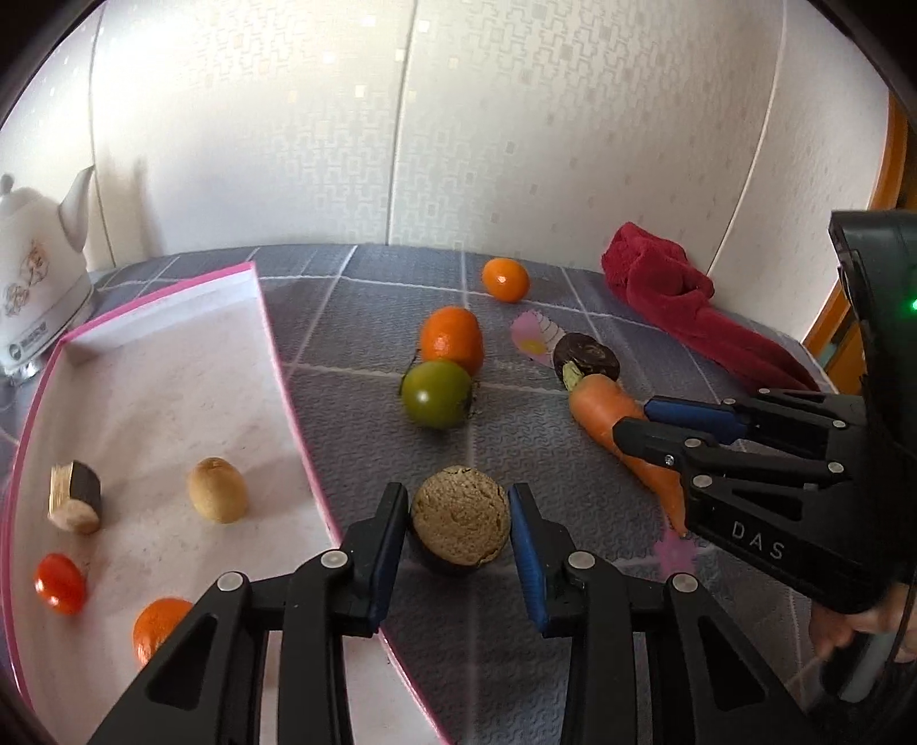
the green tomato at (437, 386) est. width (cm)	3.3
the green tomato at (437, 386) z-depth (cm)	15.9
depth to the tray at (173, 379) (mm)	167
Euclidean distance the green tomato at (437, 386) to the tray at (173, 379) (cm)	16.8
